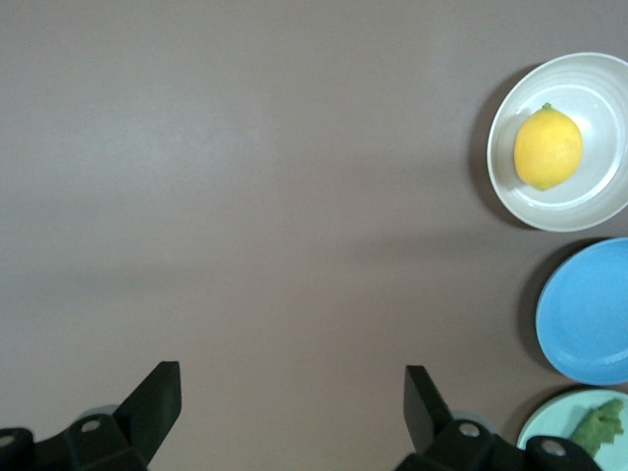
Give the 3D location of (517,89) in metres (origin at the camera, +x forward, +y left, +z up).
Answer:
(0.419, -0.223, 0.167)

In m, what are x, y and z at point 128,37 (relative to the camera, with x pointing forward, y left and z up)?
(0.424, 0.213, 0.227)

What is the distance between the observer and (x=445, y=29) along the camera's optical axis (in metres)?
0.426

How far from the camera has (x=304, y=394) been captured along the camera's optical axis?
523 mm

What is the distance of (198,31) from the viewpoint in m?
0.424

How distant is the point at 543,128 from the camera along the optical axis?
1.303 feet

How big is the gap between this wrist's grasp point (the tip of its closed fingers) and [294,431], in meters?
0.426

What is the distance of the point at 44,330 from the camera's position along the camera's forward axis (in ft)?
1.638

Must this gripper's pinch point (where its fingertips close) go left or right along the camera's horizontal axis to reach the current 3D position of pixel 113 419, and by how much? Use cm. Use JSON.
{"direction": "left", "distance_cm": 4.9}

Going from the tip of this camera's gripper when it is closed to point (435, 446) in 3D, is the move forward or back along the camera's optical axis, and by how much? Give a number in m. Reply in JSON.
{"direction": "back", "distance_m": 0.067}

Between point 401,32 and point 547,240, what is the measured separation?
311mm

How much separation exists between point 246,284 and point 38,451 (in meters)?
0.388

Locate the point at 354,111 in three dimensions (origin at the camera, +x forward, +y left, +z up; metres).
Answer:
(0.444, -0.044, 0.150)

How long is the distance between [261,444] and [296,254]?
28.6cm

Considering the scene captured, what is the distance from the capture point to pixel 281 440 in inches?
21.19

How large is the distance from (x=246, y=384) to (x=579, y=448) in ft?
1.559

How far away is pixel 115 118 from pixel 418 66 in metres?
0.357

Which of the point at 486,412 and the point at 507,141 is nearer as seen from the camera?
the point at 507,141

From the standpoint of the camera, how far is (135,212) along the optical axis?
0.466m

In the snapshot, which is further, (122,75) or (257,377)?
(257,377)

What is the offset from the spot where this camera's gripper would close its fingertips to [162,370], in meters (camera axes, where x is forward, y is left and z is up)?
(-0.026, 0.046, 0.015)

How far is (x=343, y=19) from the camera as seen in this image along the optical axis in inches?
16.63

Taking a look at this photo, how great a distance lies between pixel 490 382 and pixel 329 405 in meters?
0.225

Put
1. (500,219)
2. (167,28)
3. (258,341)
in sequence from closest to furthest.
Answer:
(167,28) < (500,219) < (258,341)

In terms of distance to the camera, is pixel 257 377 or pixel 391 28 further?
pixel 257 377

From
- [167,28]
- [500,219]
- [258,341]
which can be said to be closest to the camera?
[167,28]

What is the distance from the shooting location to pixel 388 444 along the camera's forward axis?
0.541 m
